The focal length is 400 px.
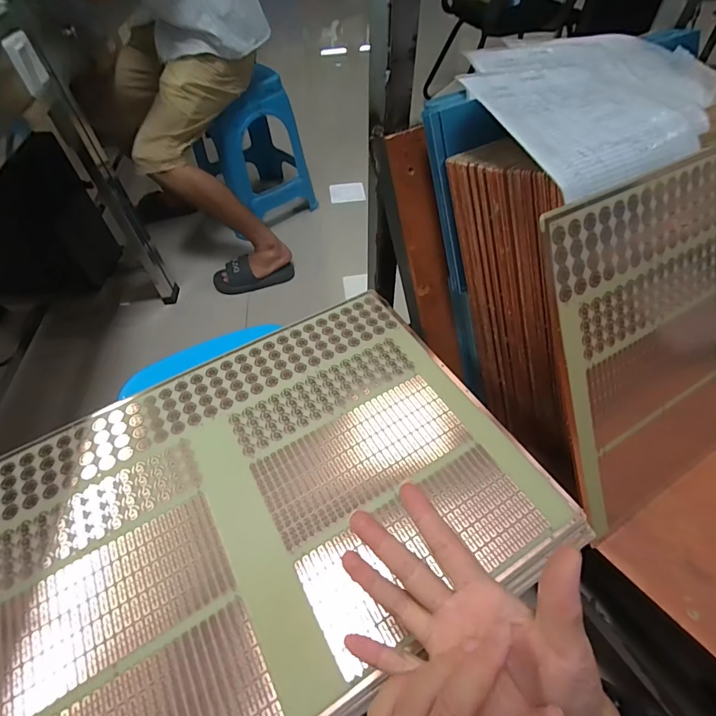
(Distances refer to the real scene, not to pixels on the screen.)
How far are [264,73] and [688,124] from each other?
1172mm

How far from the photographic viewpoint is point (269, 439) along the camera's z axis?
48.1 cm

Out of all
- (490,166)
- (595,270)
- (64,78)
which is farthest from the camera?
(64,78)

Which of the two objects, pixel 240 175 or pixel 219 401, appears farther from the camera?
pixel 240 175

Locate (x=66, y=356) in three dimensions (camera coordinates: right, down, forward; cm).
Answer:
(-81.8, -0.5, 113.1)

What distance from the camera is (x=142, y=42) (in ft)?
3.799

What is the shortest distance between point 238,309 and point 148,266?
0.953ft

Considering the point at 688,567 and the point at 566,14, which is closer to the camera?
the point at 688,567

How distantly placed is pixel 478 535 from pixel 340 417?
20.1 centimetres

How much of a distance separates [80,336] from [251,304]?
19.52 inches

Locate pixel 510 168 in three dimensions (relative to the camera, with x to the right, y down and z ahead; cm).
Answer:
(16.8, -21.0, 44.4)

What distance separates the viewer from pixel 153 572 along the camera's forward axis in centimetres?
39.9

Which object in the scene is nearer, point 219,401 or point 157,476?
point 157,476

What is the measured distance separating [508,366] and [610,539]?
0.252m

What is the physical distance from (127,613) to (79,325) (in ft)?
3.455

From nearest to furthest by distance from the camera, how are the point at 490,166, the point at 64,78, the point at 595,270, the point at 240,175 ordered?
the point at 595,270 < the point at 490,166 < the point at 64,78 < the point at 240,175

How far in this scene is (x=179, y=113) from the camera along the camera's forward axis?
3.593ft

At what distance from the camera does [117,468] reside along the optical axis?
46.5 centimetres

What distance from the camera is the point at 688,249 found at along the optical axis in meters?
0.463

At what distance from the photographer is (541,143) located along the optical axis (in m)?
0.406

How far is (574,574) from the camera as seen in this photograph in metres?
0.201

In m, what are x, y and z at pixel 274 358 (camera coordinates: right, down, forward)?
(-0.115, 0.000, 0.556)

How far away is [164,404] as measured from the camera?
51.9 cm
